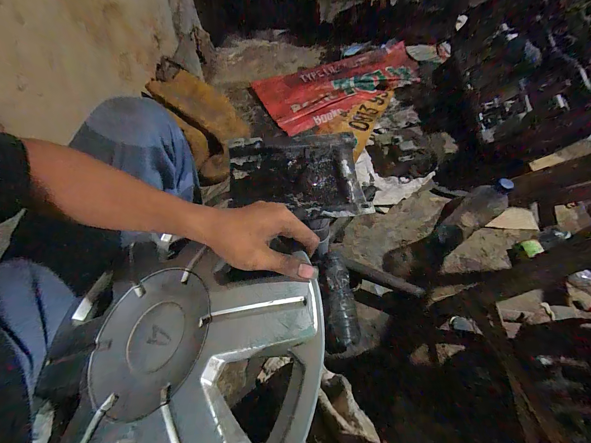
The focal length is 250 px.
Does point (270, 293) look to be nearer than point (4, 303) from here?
Yes

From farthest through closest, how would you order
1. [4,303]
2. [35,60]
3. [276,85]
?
1. [276,85]
2. [35,60]
3. [4,303]

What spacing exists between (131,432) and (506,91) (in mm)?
1210

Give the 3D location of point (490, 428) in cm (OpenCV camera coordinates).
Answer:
(38.1, 40.4, 49.5)

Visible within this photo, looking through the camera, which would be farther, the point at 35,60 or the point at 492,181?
the point at 492,181

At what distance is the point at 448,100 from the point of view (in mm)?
1021

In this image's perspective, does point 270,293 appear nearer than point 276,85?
Yes

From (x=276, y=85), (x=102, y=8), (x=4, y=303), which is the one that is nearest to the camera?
(x=4, y=303)

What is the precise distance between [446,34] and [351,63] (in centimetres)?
51.3

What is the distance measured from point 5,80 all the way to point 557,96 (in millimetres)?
1296

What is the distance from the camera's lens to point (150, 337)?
0.275 meters

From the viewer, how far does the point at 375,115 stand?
3.866 feet

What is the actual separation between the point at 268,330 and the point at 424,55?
1.705 m

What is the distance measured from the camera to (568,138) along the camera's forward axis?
77.9cm

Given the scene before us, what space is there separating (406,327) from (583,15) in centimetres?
96.8

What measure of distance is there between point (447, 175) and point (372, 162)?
0.895 ft

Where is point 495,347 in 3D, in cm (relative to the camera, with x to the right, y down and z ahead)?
(48.3, 30.4, 61.5)

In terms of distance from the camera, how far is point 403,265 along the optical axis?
806 millimetres

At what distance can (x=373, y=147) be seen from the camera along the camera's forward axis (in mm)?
1016

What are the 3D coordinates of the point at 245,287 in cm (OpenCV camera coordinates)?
(-5.1, 6.8, 26.3)

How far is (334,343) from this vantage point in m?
0.644

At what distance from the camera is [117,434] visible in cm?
21.8

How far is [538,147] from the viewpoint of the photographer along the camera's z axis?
815mm
